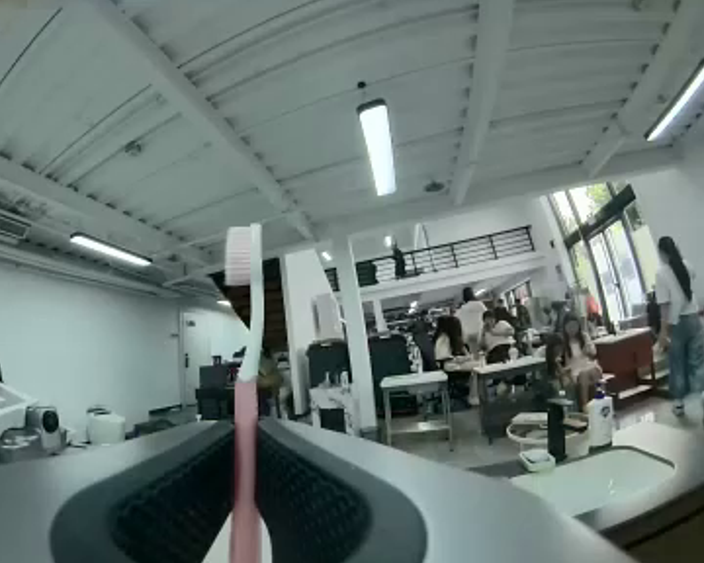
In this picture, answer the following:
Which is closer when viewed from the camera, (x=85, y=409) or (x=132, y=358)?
(x=85, y=409)

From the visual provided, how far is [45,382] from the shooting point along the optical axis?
7.815ft

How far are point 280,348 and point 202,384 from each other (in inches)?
54.26

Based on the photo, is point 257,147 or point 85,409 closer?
point 257,147

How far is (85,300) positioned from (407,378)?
4.546 m

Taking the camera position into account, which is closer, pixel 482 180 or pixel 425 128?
pixel 425 128

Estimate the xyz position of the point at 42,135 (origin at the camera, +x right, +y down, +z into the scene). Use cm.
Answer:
(-214.4, -112.6, 124.2)

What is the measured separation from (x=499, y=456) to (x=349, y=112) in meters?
3.215

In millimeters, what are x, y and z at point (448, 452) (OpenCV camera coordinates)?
(1054, 1684, 2871)

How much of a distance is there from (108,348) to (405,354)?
432.8 cm

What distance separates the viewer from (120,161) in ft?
6.038

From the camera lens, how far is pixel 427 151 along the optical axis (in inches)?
113.06

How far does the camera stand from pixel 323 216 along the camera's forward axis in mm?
3808

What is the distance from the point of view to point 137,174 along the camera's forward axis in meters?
2.067

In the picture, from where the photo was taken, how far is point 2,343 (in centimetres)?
189.4

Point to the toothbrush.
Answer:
[241, 452]

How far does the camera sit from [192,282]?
4358 mm

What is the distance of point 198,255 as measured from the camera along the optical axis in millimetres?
3862
